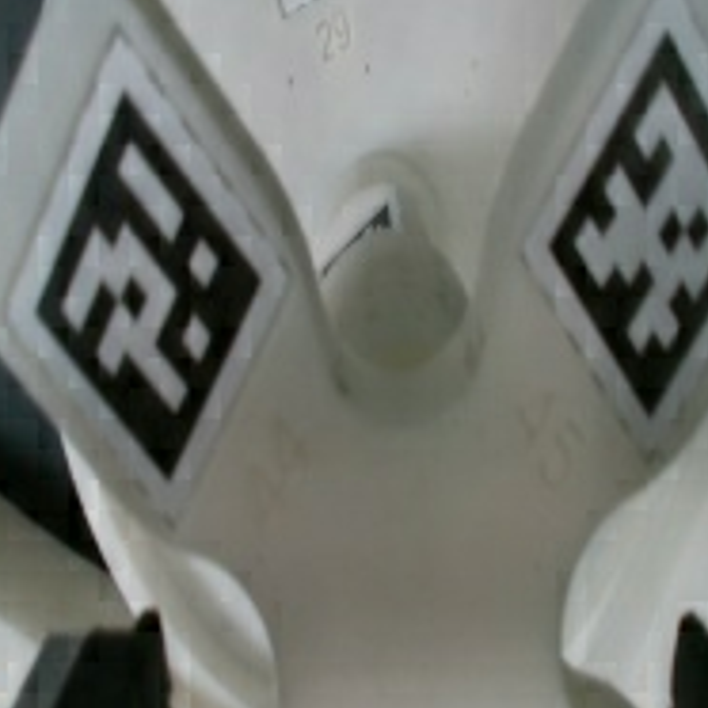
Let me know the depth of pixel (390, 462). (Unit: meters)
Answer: About 0.081 m from the camera.
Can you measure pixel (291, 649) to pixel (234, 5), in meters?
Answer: roughly 0.122 m
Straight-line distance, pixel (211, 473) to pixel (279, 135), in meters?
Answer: About 0.112 m.
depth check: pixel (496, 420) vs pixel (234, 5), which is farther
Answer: My answer is pixel (234, 5).
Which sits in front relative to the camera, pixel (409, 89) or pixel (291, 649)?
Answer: The nearer one is pixel (291, 649).
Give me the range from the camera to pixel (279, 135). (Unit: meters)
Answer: 0.181 m, roughly.
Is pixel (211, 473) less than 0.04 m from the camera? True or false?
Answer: false
